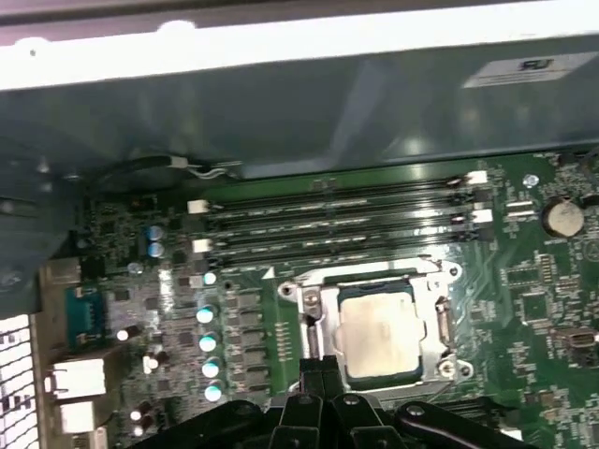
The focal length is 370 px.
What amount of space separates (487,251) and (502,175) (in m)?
0.04

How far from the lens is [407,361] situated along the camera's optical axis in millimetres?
198

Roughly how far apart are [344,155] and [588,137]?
0.14 m

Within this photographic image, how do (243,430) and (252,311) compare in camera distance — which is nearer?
(243,430)

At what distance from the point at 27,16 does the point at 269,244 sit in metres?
0.16

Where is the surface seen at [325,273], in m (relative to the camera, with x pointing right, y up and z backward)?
(0.015, -0.025, -0.205)

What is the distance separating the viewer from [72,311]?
0.19m

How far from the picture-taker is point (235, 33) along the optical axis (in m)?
0.06

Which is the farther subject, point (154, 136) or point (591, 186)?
point (591, 186)

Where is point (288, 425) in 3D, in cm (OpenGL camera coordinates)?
(-0.2, -5.1, -9.5)

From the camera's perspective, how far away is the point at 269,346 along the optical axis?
0.670 ft

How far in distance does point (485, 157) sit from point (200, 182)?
0.16 metres

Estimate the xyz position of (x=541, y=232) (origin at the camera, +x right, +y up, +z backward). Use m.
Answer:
(0.140, -0.002, -0.212)

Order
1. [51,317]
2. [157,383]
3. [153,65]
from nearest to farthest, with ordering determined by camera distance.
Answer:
[153,65], [51,317], [157,383]

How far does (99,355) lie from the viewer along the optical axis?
177 millimetres

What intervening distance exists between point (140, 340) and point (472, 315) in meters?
0.18

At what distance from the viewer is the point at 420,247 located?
20.7cm

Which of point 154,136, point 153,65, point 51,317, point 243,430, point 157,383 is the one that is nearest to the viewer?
point 153,65

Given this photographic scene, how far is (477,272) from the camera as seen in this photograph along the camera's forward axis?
0.688 ft

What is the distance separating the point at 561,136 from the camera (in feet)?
0.62

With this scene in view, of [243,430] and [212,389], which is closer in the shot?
[243,430]

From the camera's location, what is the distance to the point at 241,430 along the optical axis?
0.325ft

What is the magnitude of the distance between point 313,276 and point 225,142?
0.09 meters
